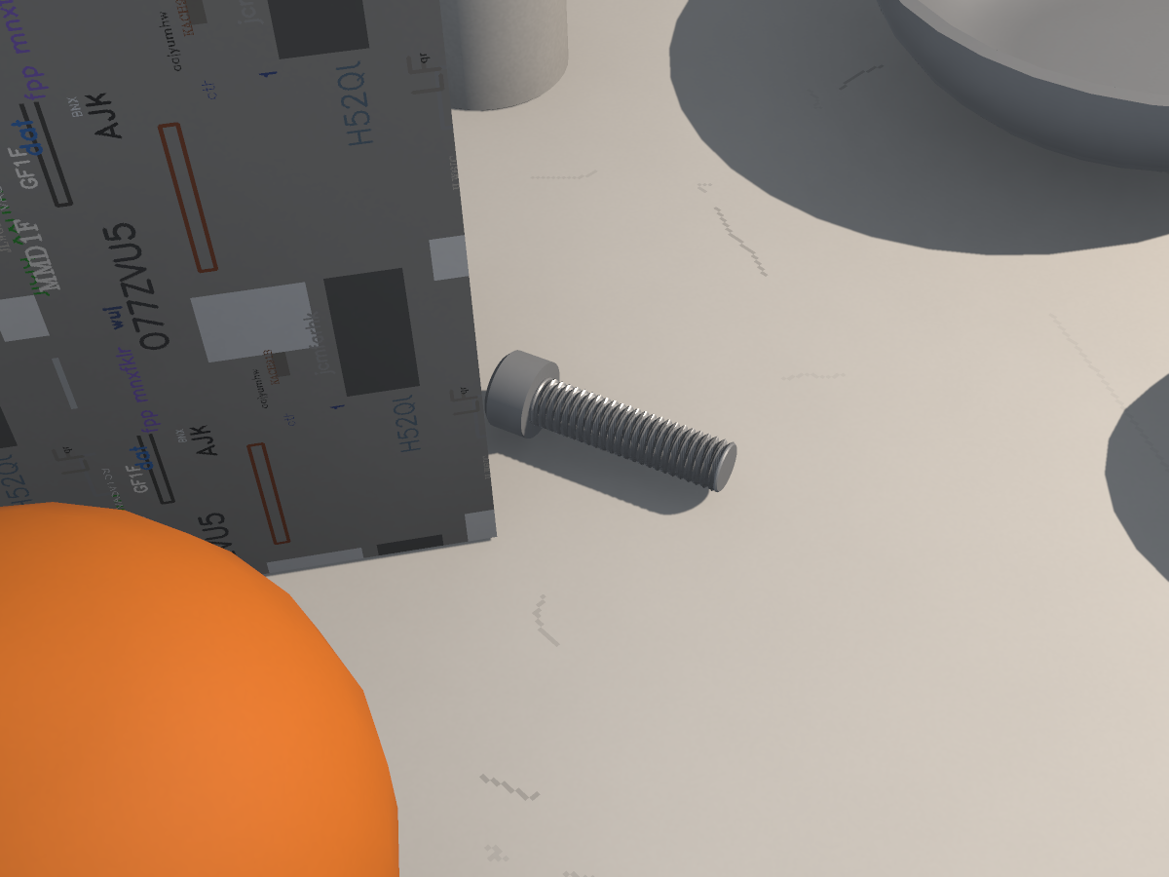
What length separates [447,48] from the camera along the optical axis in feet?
0.951

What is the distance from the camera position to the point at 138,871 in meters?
0.128

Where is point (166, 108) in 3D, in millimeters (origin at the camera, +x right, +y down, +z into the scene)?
(-44, -35, 165)

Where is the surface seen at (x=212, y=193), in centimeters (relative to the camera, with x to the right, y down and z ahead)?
(-4.2, -2.7, 17.4)

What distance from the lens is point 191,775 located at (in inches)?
5.25

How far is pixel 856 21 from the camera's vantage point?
1.038ft

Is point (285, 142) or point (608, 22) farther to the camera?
point (608, 22)

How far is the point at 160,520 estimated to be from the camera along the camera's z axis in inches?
8.35

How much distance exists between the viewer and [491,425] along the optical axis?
0.800 ft

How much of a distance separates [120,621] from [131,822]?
0.019 meters

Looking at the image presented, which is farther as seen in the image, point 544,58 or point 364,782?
point 544,58

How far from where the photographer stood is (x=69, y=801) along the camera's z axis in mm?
128

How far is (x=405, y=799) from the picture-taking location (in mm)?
200

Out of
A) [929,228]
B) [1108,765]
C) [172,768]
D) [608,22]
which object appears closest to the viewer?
[172,768]

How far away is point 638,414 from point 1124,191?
0.107m

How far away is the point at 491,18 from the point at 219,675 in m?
0.175

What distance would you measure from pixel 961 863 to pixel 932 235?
119mm
